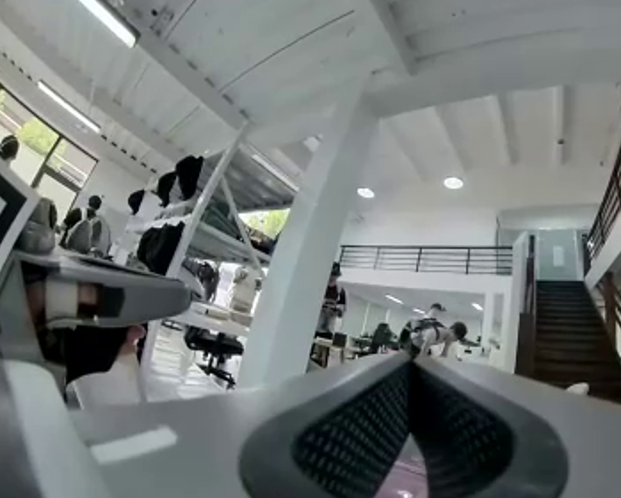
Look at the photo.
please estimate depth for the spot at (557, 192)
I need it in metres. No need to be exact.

3.59 m, roughly.

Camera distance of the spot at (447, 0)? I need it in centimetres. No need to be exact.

The depth is 99 cm.

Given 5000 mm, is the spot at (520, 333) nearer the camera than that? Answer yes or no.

yes

